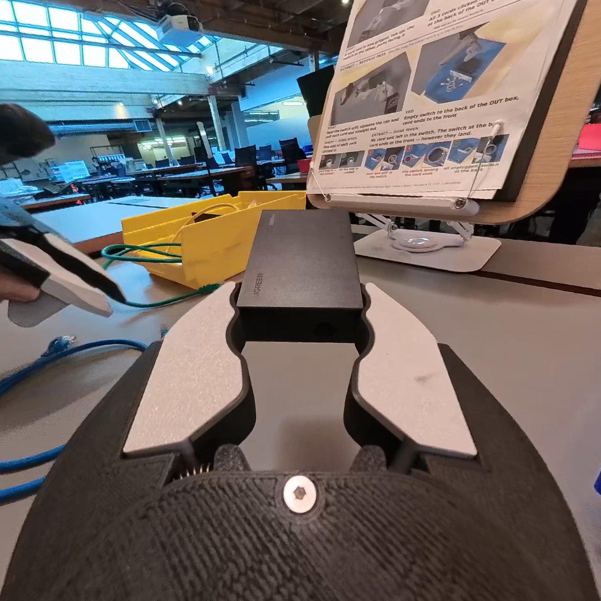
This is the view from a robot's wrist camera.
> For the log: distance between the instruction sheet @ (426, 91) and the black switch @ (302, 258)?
14.4 inches
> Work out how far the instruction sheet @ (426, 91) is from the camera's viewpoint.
13.9 inches
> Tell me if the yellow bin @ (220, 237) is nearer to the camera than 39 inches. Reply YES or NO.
YES
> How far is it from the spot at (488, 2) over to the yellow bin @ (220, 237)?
16.7 inches
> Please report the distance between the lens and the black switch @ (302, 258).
5.3 inches
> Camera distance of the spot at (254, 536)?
1.8 inches
